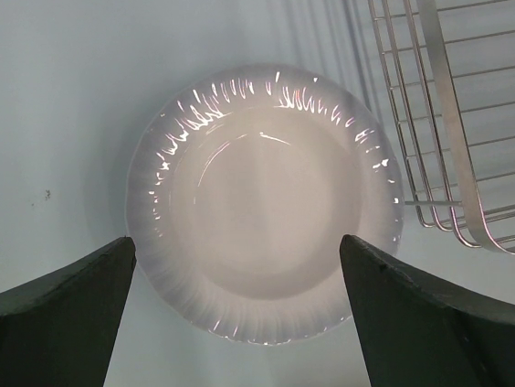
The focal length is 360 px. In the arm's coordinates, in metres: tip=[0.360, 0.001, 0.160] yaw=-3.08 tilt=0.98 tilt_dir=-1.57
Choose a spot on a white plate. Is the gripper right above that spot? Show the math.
White plate: pixel (260, 200)
Where the gripper would land: (224, 241)
Gap right in the picture ~ 0.030 m
Gap up in the picture ~ 0.033 m
Picture right, in the arm's axes = (cos(yaw), sin(yaw)) = (cos(-3.08), sin(-3.08)) = (-0.998, -0.062)
Picture up, in the arm's axes = (-sin(yaw), cos(yaw)) = (0.062, -0.998)
Move = gap right * picture right + gap up * picture up = 0.030 * (-0.998, -0.062) + 0.033 * (0.062, -0.998) = (-0.028, -0.035) m
Goal = tip + move = (0.360, 0.001) + (-0.028, -0.035) = (0.332, -0.034) m
Distance to move = sqrt((-0.028)**2 + (-0.035)**2) = 0.045 m
Lined up (within 0.02 m)? 0.045 >= 0.02, so no
